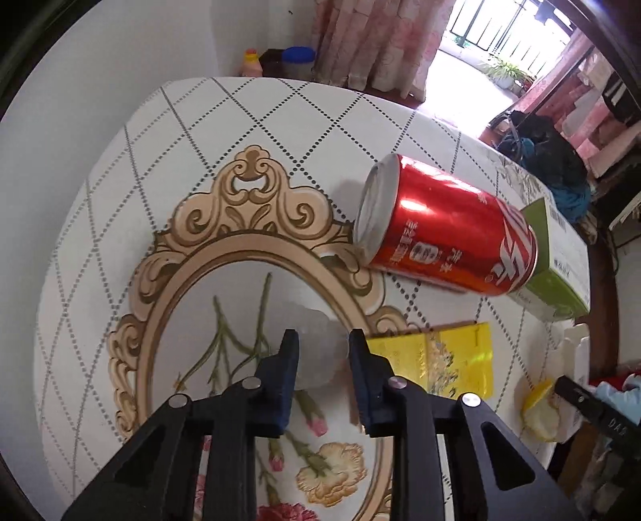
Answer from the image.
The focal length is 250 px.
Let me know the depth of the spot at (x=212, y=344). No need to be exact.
around 12 centimetres
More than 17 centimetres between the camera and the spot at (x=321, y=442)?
no
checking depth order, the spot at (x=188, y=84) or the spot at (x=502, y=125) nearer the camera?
the spot at (x=188, y=84)
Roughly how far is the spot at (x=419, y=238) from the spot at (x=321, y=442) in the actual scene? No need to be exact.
around 12 centimetres
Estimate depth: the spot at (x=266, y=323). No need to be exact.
around 13 centimetres
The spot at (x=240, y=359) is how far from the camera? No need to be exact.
around 12 centimetres
